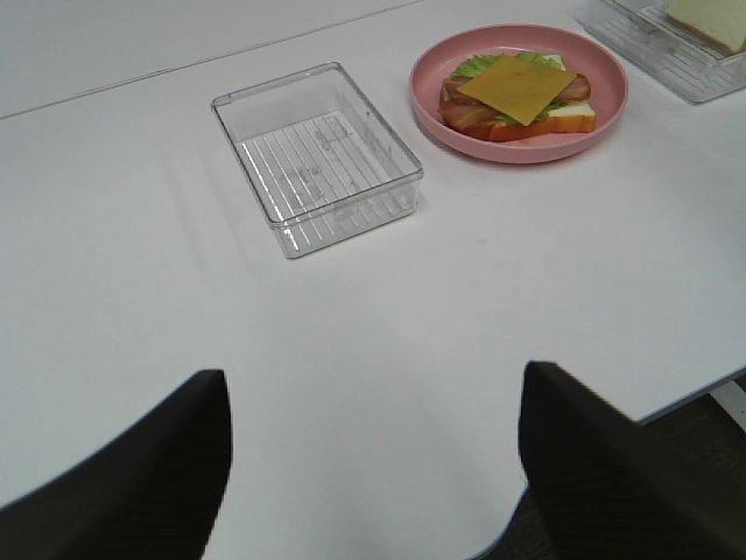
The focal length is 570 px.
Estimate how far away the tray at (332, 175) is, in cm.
52.8
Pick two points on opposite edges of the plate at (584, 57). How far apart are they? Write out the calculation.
True size ≈ 20.4 cm
Edge pixels: (410, 93), (626, 93)
Size in pixels = 626 - 410 = 216 px
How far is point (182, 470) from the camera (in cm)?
9.3
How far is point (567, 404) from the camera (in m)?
0.097
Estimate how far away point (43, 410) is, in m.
0.400
